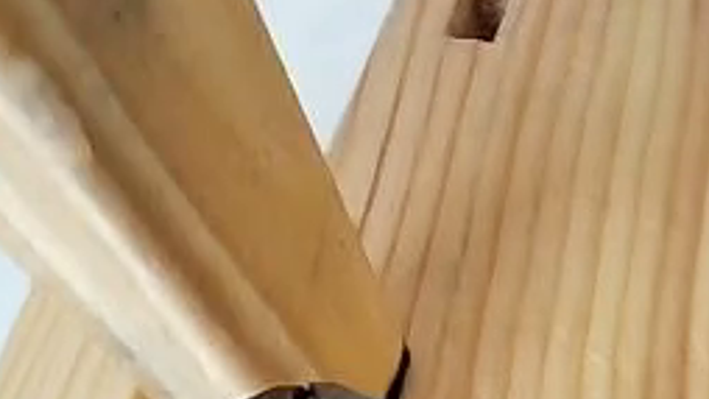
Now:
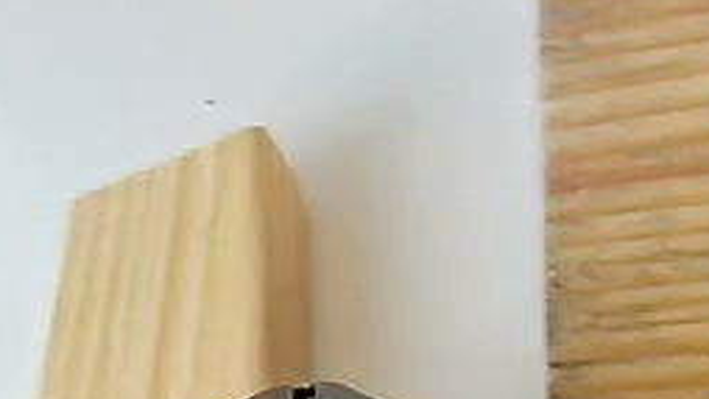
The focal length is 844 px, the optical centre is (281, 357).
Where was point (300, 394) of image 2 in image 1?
on the gripper
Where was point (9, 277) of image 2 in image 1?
out of view
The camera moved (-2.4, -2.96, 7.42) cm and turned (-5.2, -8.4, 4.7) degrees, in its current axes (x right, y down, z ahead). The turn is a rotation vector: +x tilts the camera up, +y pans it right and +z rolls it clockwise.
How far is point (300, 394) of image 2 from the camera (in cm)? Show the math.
Match in image 1: it moves with the camera, so can't triangulate
Depth by eye ≈ 9.9 cm
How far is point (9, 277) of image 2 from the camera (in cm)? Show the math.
Match in image 1: out of view, so can't triangulate
Depth by eye ≈ 16.0 cm
